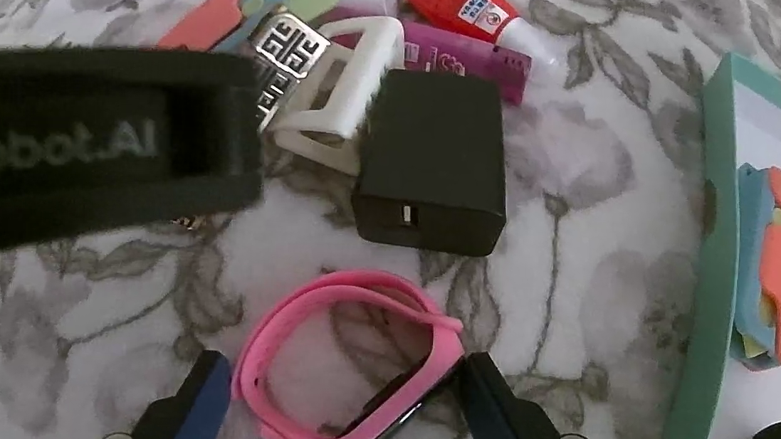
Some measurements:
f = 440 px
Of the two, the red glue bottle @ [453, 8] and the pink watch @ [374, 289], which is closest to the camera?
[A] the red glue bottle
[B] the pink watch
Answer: B
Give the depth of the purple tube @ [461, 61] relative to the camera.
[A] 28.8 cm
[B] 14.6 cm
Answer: B
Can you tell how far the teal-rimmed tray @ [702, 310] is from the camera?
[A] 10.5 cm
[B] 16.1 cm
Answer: A
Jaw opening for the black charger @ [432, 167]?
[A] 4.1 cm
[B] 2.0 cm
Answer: A
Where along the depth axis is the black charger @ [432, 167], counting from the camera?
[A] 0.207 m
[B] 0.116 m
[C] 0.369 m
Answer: B
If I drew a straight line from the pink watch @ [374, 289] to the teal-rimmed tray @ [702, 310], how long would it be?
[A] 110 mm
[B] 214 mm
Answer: A
